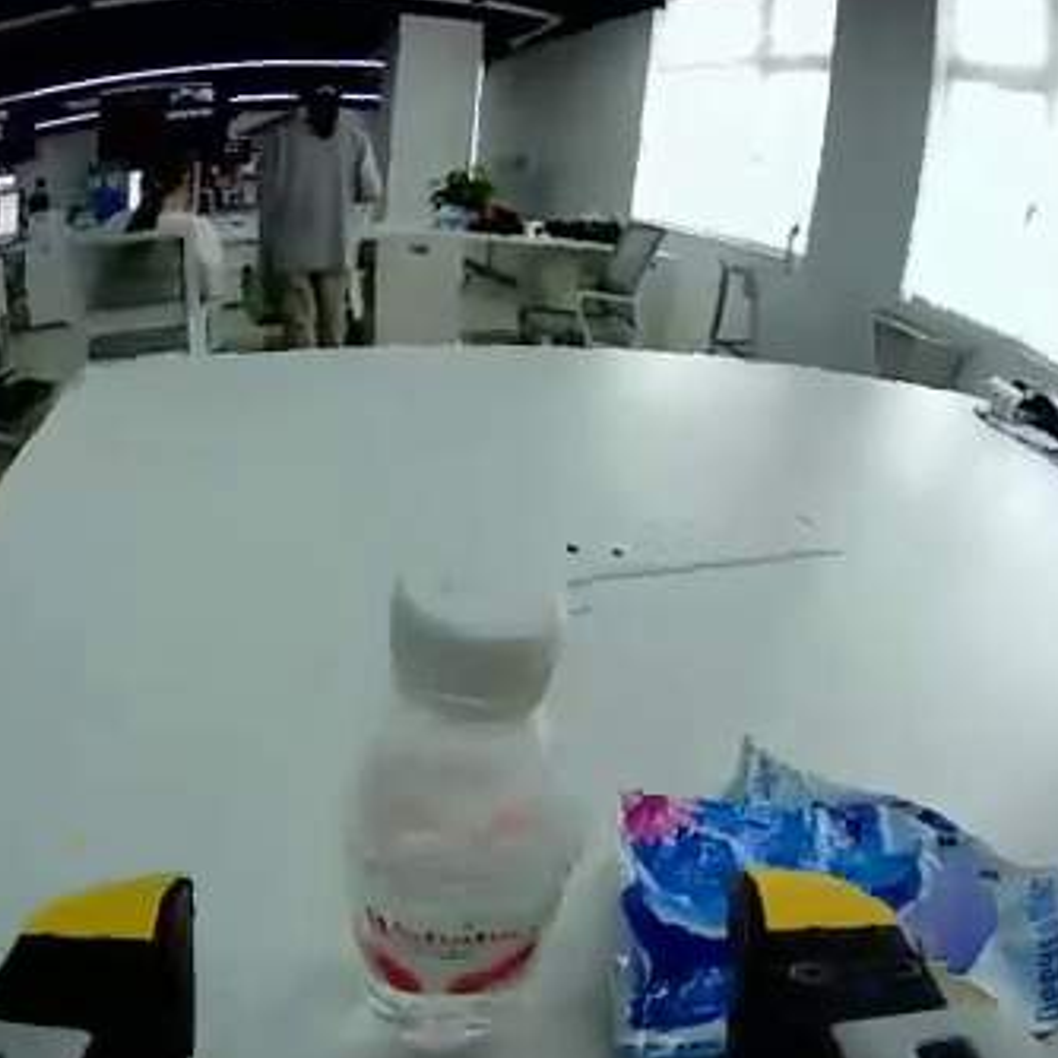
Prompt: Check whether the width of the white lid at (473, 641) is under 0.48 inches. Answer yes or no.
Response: no

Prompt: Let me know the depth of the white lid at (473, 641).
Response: 4.4 inches

